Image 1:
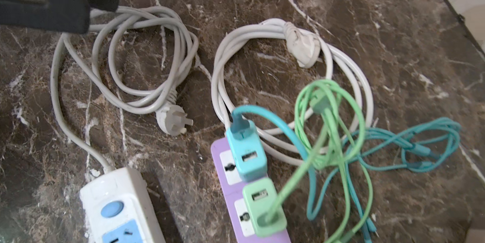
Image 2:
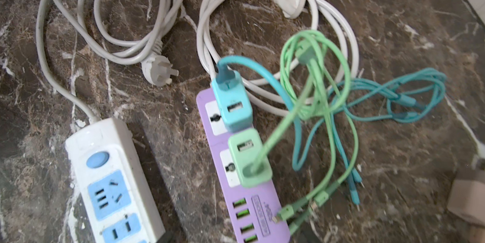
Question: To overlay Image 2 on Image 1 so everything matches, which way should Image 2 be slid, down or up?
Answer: down

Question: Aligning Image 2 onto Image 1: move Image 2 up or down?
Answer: down

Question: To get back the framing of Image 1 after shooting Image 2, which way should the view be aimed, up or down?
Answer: up

